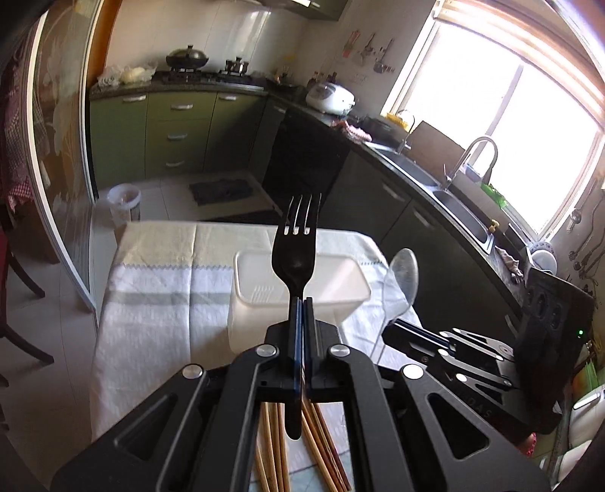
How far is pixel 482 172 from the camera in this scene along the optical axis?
1.066 m

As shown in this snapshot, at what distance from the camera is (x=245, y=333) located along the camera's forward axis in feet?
0.783

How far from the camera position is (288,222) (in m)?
0.145

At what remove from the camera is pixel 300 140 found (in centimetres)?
129.8

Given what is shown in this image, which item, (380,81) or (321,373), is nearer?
(321,373)

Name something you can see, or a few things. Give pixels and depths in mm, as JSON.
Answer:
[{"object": "black plastic fork", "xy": [297, 257], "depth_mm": 125}, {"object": "cloth-covered table", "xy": [151, 303], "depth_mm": 296}]

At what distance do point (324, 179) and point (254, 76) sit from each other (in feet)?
4.444

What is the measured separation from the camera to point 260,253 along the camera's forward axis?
23.4 cm

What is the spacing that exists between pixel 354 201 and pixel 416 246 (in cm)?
38.2

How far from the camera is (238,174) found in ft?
6.105

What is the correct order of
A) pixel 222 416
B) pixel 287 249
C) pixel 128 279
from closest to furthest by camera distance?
1. pixel 222 416
2. pixel 287 249
3. pixel 128 279

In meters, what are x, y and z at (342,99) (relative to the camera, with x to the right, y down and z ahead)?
(0.276, -0.982, 1.299)

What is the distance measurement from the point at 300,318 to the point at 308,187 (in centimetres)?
130.8

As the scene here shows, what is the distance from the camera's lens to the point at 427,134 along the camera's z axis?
1.177 metres

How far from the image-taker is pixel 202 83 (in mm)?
1130

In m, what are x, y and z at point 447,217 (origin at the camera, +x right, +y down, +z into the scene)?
(0.581, -0.122, 0.784)

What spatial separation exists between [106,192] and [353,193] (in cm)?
167.0
